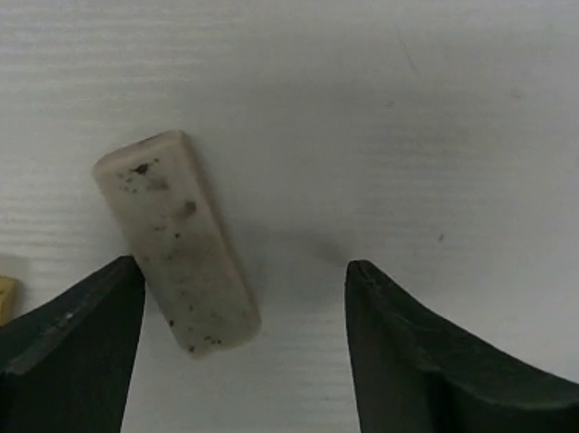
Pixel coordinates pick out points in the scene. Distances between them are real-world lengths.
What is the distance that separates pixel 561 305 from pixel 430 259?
0.041 meters

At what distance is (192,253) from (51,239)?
34 mm

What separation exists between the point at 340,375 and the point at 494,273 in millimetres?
50

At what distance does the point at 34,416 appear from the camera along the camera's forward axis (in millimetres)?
79

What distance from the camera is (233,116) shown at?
0.446 ft

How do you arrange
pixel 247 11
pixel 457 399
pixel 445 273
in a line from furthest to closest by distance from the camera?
pixel 445 273 → pixel 247 11 → pixel 457 399

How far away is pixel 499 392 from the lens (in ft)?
0.231

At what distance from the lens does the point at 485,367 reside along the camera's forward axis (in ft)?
0.269

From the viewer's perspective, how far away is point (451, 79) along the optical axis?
0.139 m

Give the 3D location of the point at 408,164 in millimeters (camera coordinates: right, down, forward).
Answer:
(28, -13, 145)

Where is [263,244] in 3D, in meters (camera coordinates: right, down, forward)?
(-0.007, 0.007, 0.149)

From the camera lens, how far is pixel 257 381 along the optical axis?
0.165m

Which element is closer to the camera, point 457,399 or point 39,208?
point 457,399

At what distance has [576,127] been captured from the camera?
0.483ft

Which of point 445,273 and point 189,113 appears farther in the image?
point 445,273

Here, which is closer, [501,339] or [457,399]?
[457,399]

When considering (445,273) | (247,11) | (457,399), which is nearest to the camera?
(457,399)

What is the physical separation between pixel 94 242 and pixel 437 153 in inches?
3.34

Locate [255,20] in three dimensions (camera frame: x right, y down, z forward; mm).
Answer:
(-7, -42, 129)

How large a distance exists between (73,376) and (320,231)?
0.073 m

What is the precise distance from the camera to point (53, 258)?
14.4 cm

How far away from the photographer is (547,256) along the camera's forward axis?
0.160 meters

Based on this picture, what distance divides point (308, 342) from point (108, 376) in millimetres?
61
